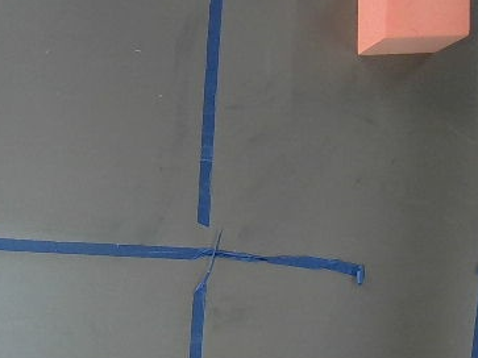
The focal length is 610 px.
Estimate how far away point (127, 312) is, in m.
0.508
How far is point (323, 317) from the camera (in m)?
0.510
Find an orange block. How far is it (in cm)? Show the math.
Position in the image: (416, 0)
Opposite edges: (357, 1), (470, 1)
Span in the image = 470 − 357 = 113 px
Real span ≈ 8.2 cm
Depth = focal length × real span / span in the image = 610 × 8.2 / 113 = 44.3 cm
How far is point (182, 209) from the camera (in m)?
0.499
